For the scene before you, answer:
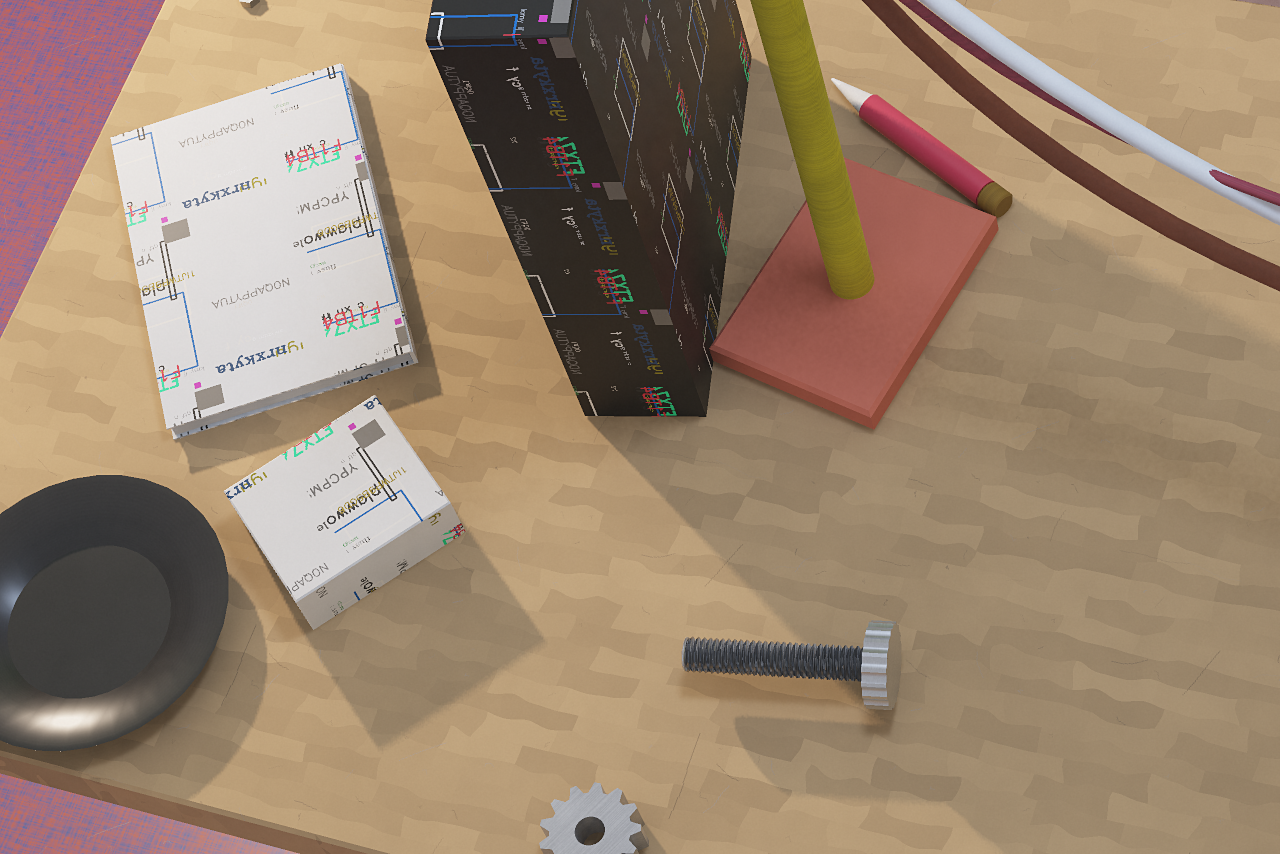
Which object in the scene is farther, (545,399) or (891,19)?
(545,399)

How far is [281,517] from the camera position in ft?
5.04

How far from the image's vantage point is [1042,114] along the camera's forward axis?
5.246 ft

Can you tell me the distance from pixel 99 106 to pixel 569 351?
1.28m

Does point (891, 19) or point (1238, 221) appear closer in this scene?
point (891, 19)

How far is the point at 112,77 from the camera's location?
8.933 ft

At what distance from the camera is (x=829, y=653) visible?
1452 mm

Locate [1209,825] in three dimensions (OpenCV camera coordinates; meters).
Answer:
(0.239, 0.167, 1.404)

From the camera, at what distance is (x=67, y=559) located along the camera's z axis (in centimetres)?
157.8

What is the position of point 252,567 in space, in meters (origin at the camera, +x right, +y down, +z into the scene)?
(-0.181, 0.066, 1.561)

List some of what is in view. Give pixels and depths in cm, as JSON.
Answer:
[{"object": "gear", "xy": [592, 820], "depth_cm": 144.7}, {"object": "plate", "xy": [103, 609], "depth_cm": 156.1}]

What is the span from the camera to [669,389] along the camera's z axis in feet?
5.03

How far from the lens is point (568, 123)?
135.2cm

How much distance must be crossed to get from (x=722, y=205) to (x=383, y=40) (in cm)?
22.6

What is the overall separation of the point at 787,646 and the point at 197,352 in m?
0.35

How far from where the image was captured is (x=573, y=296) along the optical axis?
1471mm

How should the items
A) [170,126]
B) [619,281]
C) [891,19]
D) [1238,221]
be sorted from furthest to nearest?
1. [170,126]
2. [1238,221]
3. [619,281]
4. [891,19]

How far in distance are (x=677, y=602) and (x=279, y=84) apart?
36.8 cm
